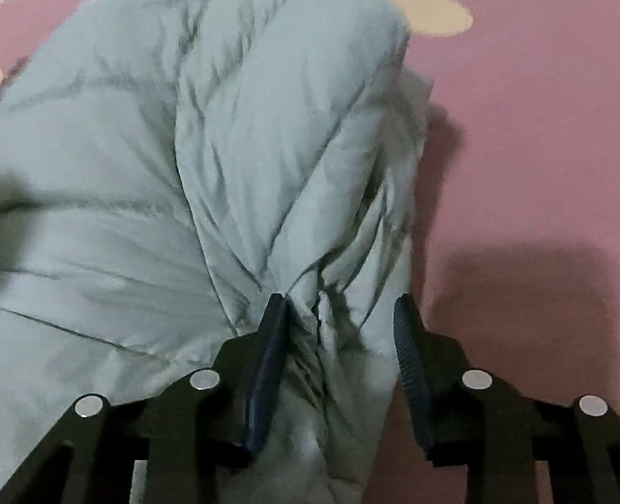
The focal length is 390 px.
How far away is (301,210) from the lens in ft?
0.390

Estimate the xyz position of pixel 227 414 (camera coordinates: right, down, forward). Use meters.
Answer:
(-0.017, 0.032, 0.074)

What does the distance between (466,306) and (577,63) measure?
0.252 meters

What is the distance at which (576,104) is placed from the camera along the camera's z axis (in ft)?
0.755

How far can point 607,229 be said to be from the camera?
0.596 ft

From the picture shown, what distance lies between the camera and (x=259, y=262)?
0.129 metres

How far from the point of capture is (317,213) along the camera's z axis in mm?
116

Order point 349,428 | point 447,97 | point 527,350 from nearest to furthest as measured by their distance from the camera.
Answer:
point 349,428, point 527,350, point 447,97

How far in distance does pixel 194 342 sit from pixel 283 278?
1.66 inches

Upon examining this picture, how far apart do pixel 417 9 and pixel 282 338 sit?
12.85 inches

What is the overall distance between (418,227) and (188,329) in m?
0.122

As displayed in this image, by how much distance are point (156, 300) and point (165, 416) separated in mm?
77

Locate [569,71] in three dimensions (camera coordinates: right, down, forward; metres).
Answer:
(0.210, -0.144, 0.248)

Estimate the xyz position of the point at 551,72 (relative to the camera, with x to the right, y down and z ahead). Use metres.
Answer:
(0.189, -0.139, 0.248)

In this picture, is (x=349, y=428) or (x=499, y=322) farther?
(x=499, y=322)

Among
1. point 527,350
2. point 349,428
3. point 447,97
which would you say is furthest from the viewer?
point 447,97

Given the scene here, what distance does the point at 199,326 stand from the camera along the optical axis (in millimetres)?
136

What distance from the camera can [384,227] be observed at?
0.122 m

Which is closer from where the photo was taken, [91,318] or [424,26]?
[91,318]

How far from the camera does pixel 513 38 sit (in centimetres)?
27.3

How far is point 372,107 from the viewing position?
116 mm

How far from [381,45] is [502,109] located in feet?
0.528

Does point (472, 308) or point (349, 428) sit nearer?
point (349, 428)
